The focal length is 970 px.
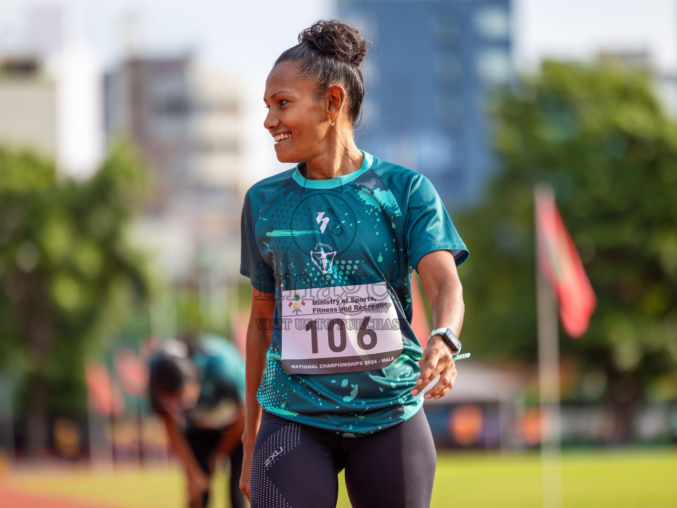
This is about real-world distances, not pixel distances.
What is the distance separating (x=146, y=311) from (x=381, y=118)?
117ft

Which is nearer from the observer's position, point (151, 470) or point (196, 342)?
point (196, 342)

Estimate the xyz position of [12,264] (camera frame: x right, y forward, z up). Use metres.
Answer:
(-11.93, 35.26, -0.39)

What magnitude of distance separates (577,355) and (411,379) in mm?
29250

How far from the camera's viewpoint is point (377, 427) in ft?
8.44

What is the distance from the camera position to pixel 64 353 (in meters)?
36.0

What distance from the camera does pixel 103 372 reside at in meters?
36.1

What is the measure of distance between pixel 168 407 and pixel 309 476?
379cm

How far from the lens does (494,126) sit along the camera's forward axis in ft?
112

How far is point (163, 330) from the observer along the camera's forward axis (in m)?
40.4

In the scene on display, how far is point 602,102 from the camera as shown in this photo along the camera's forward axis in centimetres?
3278

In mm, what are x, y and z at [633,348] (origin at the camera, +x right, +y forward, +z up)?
(9063, 29813, -2907)

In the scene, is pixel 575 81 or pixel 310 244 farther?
pixel 575 81

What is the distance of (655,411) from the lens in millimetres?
33044

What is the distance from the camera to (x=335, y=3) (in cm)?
7281

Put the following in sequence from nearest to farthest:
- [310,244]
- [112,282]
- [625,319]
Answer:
[310,244]
[625,319]
[112,282]

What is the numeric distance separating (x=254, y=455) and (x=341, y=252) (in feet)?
2.06

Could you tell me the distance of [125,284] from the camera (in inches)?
1415

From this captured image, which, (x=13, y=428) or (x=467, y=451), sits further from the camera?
(x=13, y=428)

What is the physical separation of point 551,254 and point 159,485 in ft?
30.3

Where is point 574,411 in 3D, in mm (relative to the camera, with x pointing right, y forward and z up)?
(8298, 34121, -5547)

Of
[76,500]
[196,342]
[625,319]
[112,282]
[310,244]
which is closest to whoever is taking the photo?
[310,244]

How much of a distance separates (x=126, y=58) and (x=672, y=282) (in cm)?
5465
